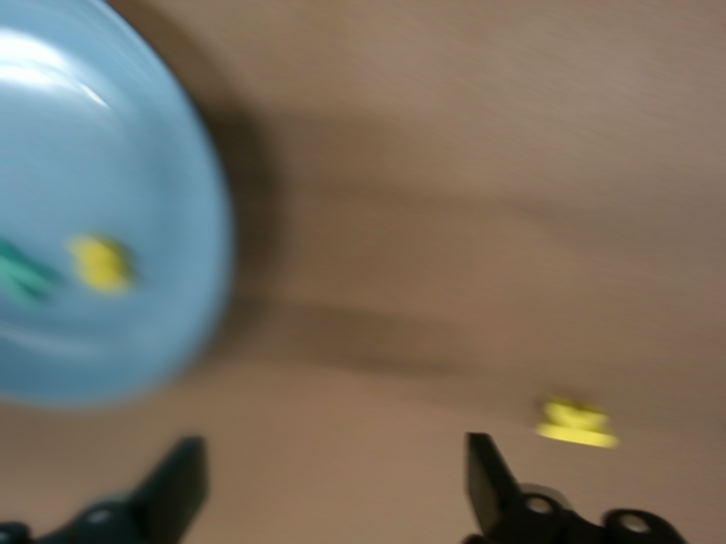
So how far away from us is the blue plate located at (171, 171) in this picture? 186 millimetres
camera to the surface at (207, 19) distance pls 172 millimetres
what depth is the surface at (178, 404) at 243 millimetres
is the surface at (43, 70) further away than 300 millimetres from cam no
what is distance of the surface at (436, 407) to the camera 234 millimetres
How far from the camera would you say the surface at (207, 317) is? 200 millimetres
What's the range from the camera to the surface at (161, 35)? 175 millimetres
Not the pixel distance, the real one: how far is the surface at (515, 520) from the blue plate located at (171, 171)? 177 millimetres
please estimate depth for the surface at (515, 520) 99 millimetres
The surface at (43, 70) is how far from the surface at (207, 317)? 121 millimetres
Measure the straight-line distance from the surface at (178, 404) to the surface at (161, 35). 183 millimetres
